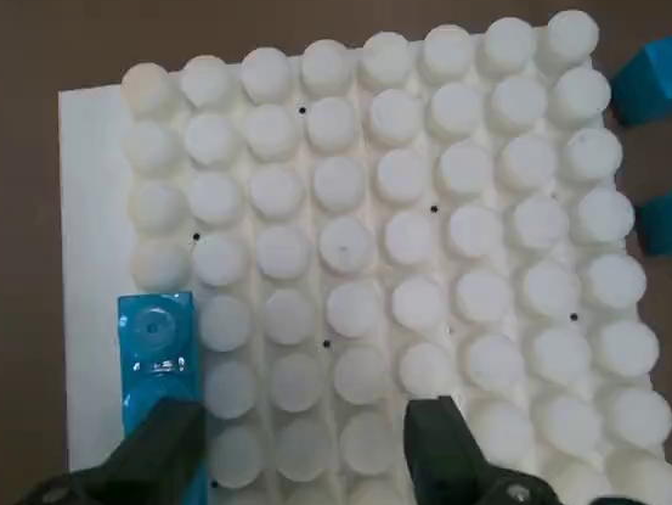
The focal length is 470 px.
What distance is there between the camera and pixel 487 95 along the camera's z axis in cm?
24.4

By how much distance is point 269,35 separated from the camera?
282mm

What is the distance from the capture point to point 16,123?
0.277 metres

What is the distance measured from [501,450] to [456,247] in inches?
3.80

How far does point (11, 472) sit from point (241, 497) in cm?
13.3

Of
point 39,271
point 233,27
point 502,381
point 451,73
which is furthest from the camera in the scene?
point 233,27

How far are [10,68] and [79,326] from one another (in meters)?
0.164

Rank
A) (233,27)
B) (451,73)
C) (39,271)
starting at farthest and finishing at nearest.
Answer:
(233,27)
(39,271)
(451,73)

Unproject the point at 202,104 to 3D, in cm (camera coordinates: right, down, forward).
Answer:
(-6.9, -7.6, 24.3)

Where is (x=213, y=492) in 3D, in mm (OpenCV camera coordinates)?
(-58, 113, 220)

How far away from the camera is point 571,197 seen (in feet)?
0.779

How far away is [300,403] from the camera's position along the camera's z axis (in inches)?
8.61

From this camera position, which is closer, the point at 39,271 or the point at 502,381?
the point at 502,381

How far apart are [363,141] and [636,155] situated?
0.519 ft

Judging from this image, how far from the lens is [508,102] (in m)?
0.236

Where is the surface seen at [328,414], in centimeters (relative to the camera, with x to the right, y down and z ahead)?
(-0.4, 7.9, 22.7)

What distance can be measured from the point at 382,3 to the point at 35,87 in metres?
0.213

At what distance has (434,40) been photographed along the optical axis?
0.788 ft

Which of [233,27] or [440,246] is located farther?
[233,27]

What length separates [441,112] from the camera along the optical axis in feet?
0.776

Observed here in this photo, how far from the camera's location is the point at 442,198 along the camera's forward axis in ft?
0.794

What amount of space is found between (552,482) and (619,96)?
0.211 metres

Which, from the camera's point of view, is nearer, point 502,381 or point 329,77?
point 502,381
